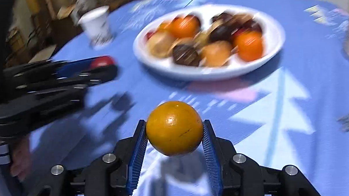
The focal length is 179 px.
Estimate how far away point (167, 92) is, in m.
0.25
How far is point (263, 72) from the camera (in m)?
0.24
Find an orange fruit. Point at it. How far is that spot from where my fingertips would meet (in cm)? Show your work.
Where the fingertips would meet: pixel (176, 129), depth ≈ 12.9 cm
Orange fruit: pixel (174, 128), depth ≈ 10.1 cm
Forward = object depth − fingertip depth = 10.1 − 12.9 = -2.8 cm
Right of the fingertips ≈ -0.2 cm
Down from the fingertips ≈ -0.8 cm
Total distance = √(forward² + right² + down²) = √((-2.8)² + (-0.2)² + (-0.8)²) = 2.9 cm
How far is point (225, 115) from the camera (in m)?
0.20
